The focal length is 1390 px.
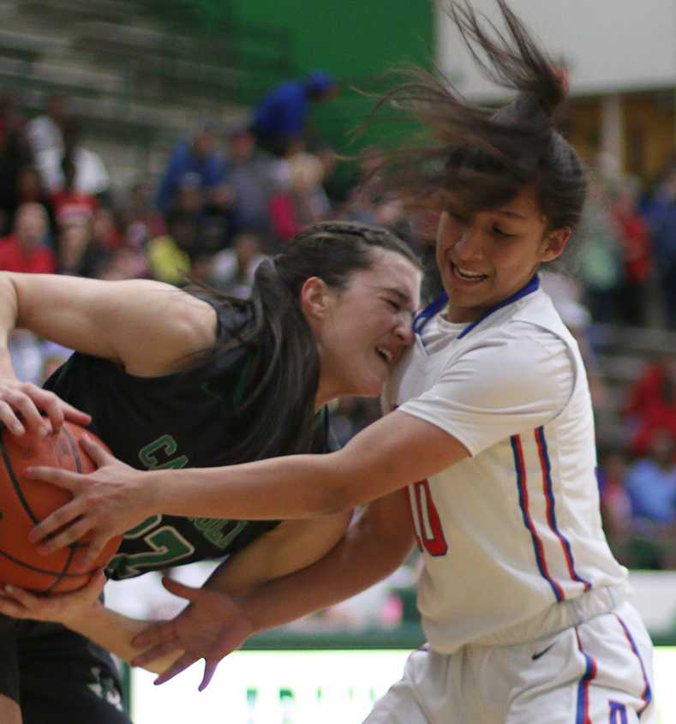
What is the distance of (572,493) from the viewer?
3006 millimetres

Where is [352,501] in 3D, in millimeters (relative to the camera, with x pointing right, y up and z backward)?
(29, -281, -2803)

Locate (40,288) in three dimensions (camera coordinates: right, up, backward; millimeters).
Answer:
(-673, 167, -3152)

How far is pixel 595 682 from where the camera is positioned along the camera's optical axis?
2869 mm

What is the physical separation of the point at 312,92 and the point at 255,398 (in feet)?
31.0

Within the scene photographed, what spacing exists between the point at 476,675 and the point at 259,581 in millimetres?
661

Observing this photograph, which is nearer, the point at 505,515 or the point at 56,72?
the point at 505,515

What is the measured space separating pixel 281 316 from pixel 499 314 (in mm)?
556

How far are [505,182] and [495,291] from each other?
0.86 feet

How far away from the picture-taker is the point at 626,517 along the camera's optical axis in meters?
9.72

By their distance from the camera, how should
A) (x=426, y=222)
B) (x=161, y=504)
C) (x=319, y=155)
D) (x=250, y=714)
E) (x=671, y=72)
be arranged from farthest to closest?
(x=671, y=72), (x=319, y=155), (x=250, y=714), (x=426, y=222), (x=161, y=504)

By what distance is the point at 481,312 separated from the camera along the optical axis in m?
3.12

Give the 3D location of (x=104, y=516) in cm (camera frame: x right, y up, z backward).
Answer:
(-45, -30, -270)

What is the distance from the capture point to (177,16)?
14312 mm

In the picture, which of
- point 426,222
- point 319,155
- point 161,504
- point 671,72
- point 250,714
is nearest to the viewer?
point 161,504

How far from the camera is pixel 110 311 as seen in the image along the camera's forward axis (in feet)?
10.1

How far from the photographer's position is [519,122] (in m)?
2.94

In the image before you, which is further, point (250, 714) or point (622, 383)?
point (622, 383)

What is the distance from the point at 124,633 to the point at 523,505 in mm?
1124

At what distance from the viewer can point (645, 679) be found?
2.94 m

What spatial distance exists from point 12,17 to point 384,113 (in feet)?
33.9

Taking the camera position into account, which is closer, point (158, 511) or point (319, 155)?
point (158, 511)

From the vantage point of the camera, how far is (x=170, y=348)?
3.11 meters
